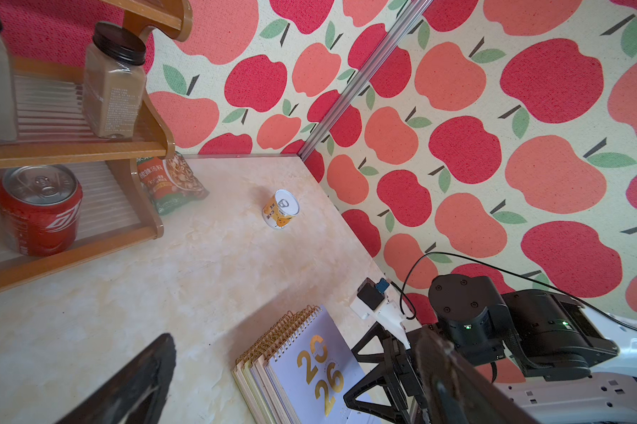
Under 220 millimetres from my fingertips to the red can?
A) Yes B) No
Answer: B) No
